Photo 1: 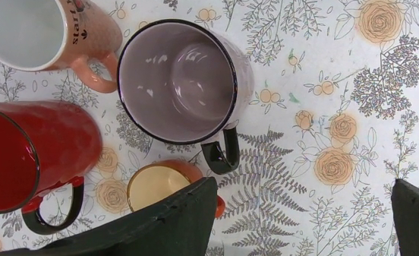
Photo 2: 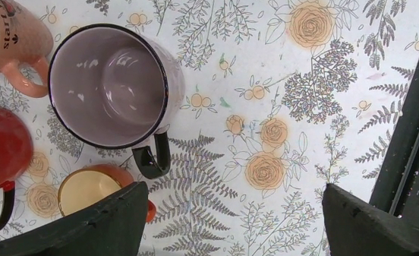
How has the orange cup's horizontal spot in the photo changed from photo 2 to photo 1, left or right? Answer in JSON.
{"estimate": "right"}

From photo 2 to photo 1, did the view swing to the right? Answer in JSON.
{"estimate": "no"}

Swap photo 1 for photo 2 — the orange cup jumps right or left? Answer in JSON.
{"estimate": "left"}

